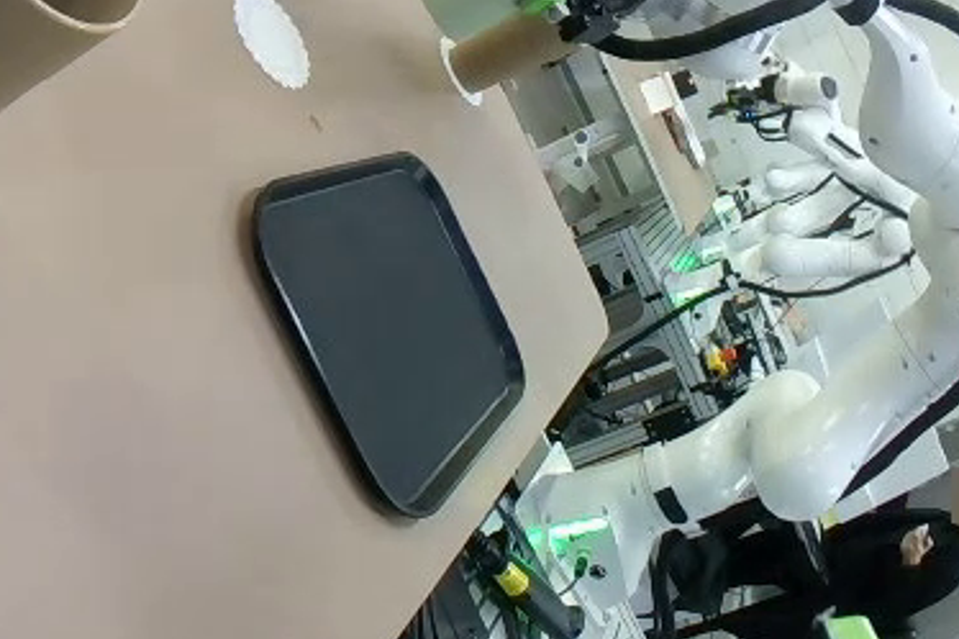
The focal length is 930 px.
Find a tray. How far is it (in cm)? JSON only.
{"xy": [388, 324], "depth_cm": 72.9}
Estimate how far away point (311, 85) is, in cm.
76.0
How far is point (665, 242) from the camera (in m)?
2.959
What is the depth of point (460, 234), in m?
0.905
